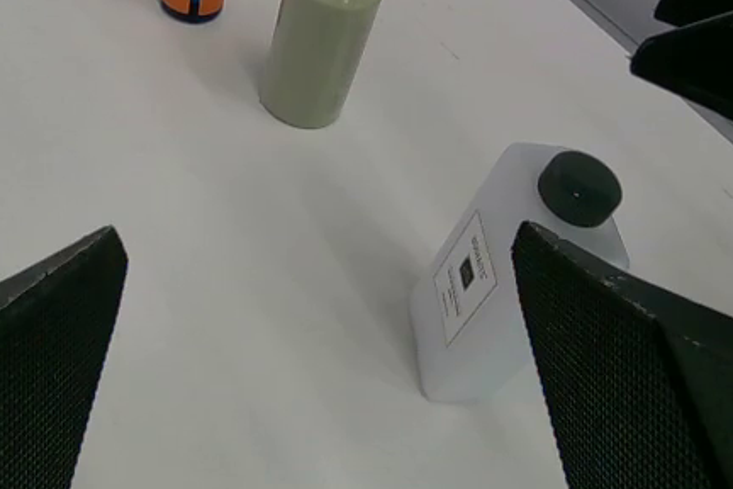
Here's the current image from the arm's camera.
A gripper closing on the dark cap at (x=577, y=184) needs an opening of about 3.6 cm.
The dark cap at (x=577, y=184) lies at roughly 29.7 cm from the camera.
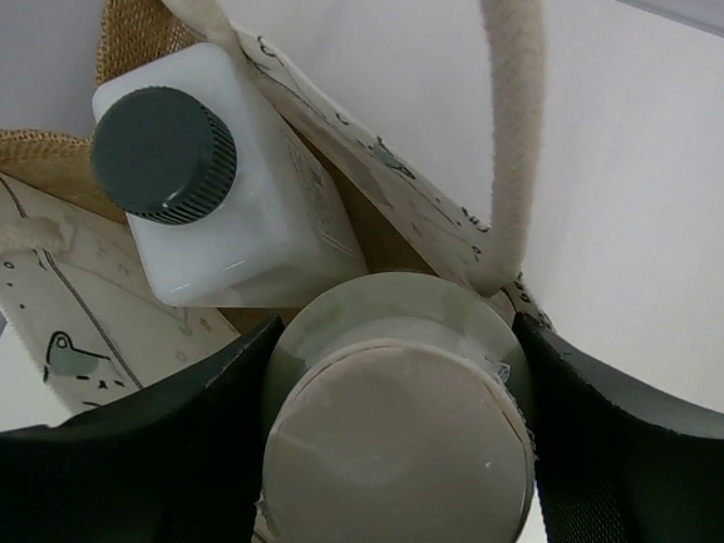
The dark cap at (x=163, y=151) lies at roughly 12.7 cm from the camera.
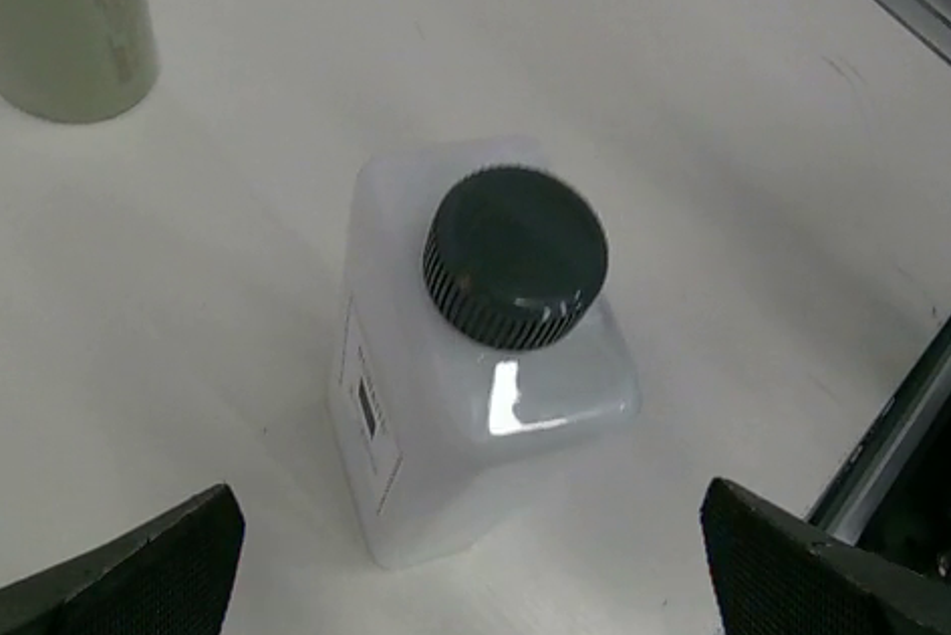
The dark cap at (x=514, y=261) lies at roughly 15.3 cm from the camera.
